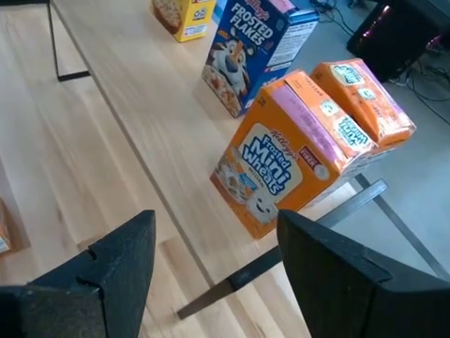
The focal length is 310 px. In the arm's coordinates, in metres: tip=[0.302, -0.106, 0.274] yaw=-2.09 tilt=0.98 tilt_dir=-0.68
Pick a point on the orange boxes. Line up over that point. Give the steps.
Orange boxes: pixel (284, 163)
Going straight down, the gripper lands at: (141, 325)
Error right in the image: about 0.058 m
Error up in the image: about 0.063 m
Image right, in the arm's axes = (cos(yaw), sin(yaw)) = (cos(-2.09), sin(-2.09)) = (-0.496, -0.868)
Image up, in the arm's axes = (-sin(yaw), cos(yaw)) = (0.868, -0.496)
Move = error right * image right + error up * image up = 0.058 * (-0.496, -0.868) + 0.063 * (0.868, -0.496) = (0.026, -0.082) m
Target = tip + move = (0.302, -0.106) + (0.026, -0.082) = (0.328, -0.188) m
Distance to move = sqrt(0.026^2 + (-0.082)^2) = 0.086 m
Lined up already (within 0.02 m)? 0.086 >= 0.02, so no
